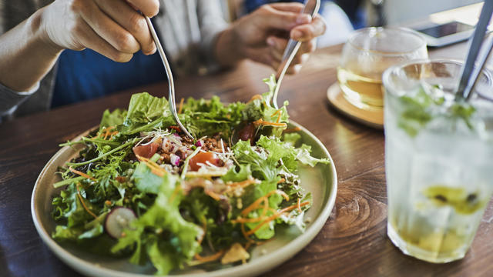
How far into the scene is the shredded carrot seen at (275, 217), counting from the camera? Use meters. Measured from the camera, the shredded carrot seen at (275, 217) is 0.350 metres away.
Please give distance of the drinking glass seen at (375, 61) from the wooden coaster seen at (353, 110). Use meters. The drinking glass seen at (375, 61) and the wooden coaster seen at (353, 110) are 0.056 metres apart.
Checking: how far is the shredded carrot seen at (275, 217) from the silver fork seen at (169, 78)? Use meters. In the real scene, the shredded carrot seen at (275, 217) and the silver fork seen at (169, 78) are separated by 0.157 metres, point to point.
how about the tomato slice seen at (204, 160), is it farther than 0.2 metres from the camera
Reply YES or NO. YES
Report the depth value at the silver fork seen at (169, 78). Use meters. The camera sees the silver fork seen at (169, 78) at a depth of 0.424 metres.
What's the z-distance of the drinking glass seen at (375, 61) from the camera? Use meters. The estimated depth of the drinking glass seen at (375, 61) from the camera is 0.499 metres.
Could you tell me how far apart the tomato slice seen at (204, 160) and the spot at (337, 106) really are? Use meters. Going straight from the tomato slice seen at (204, 160) to the spot at (337, 106) covers 0.197 metres.
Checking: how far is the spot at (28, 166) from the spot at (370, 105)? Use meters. The vector from the spot at (28, 166) to the spot at (370, 105) has a length of 0.348 metres.
